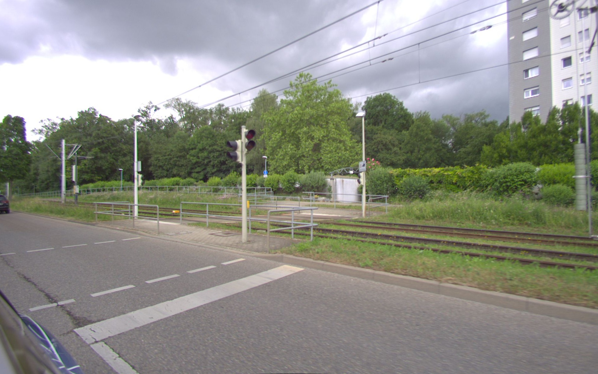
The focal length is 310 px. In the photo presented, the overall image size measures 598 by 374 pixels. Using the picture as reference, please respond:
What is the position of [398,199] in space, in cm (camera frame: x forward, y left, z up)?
(2167, -724, -91)

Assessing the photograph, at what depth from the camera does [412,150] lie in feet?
215

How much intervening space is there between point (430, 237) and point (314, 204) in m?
12.9

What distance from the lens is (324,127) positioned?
159 feet

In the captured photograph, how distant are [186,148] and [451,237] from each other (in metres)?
68.5

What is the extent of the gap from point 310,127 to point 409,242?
46.1m

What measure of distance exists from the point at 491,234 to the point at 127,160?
72.5 metres

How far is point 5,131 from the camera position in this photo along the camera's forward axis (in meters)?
34.9

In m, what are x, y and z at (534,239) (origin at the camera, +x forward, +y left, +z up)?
(10.00, -7.74, -1.67)

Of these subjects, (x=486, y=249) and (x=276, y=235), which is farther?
(x=276, y=235)

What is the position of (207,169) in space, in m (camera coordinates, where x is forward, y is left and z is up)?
(70.04, 19.61, 3.54)

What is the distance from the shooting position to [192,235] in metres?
10.6

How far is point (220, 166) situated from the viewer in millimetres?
72037

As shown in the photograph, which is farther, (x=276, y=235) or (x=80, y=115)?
(x=80, y=115)

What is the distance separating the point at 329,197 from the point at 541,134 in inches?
939

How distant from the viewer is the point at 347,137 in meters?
49.6

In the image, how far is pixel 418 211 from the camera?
15.0m

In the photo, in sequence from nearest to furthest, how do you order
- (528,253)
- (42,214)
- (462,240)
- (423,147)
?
(528,253)
(462,240)
(42,214)
(423,147)

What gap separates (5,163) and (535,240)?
46158 millimetres

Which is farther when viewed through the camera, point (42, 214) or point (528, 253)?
point (42, 214)

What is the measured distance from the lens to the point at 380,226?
13.7 meters

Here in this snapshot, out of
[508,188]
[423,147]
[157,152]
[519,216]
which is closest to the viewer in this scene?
[519,216]

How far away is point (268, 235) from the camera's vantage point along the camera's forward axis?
9.92 meters
